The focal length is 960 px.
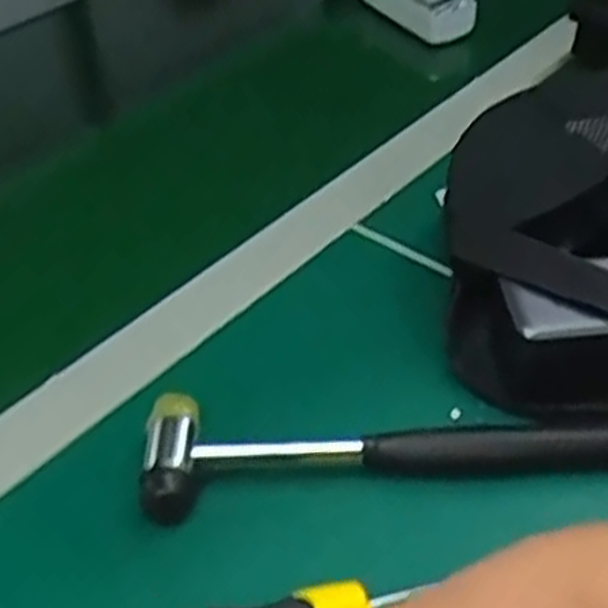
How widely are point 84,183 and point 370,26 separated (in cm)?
66.1

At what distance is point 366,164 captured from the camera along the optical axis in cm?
63.8

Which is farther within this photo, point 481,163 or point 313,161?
point 313,161

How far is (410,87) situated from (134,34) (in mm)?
717

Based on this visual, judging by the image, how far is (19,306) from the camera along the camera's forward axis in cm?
131.6

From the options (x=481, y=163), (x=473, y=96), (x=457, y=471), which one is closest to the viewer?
(x=457, y=471)

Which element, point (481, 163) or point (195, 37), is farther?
point (195, 37)

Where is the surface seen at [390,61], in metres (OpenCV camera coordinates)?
(0.075, -0.209, 0.830)

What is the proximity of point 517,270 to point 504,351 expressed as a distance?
1.59 inches

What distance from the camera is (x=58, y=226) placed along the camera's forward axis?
135.7 centimetres

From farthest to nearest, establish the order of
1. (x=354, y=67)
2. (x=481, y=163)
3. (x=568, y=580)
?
(x=354, y=67)
(x=481, y=163)
(x=568, y=580)

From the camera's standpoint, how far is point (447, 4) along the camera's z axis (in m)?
0.76

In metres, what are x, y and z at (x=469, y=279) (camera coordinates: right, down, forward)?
(0.083, -0.012, 0.479)

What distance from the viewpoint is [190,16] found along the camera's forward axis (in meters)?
1.51

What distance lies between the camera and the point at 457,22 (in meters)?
0.75

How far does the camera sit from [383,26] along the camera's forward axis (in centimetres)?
81.2

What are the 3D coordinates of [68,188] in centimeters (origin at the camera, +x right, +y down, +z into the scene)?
(-32.8, -16.0, 136.4)

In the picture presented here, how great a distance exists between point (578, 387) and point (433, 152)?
0.759 feet

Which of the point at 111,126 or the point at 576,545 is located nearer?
the point at 576,545

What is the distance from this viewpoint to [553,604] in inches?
10.98

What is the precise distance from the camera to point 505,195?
54.7 centimetres

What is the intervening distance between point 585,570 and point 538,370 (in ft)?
0.58

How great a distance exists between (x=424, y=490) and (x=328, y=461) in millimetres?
46
